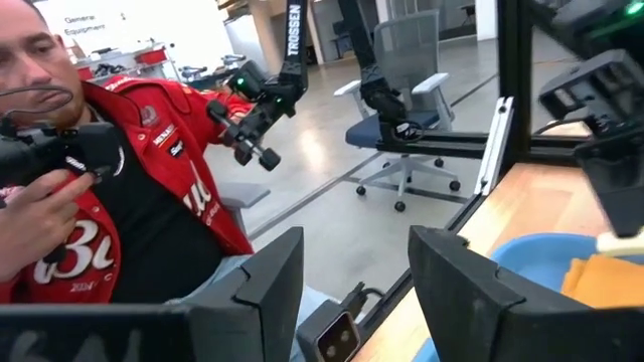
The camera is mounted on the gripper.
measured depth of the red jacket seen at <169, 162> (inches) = 24.6
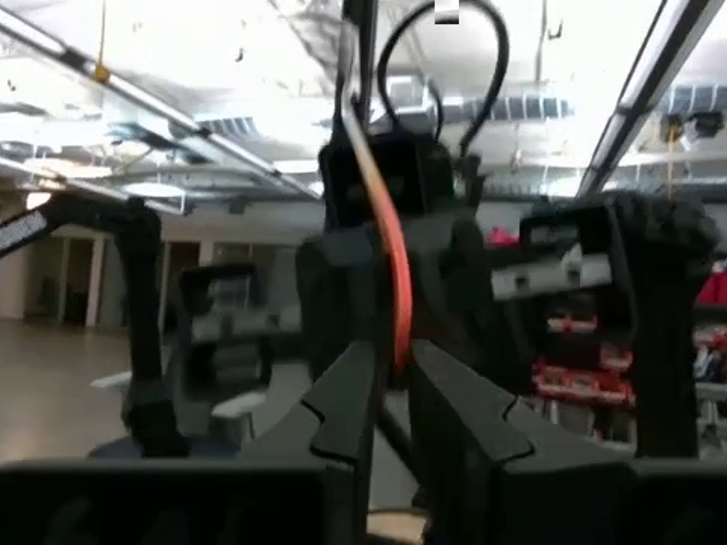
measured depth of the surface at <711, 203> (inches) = 172.3
